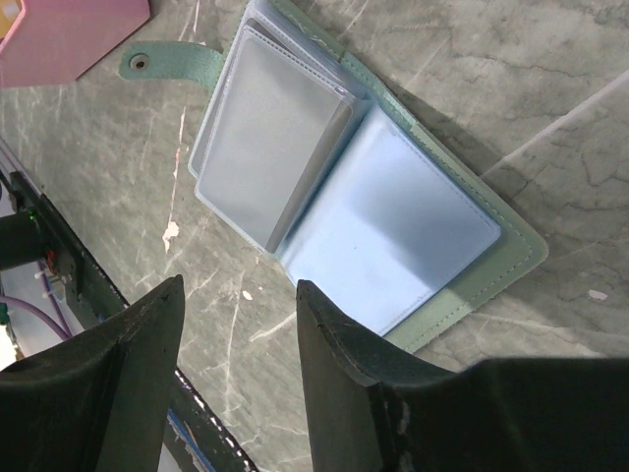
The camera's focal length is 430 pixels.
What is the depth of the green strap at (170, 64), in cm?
21.5
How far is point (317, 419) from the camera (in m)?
0.093
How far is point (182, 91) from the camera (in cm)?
25.2
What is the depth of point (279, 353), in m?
0.254
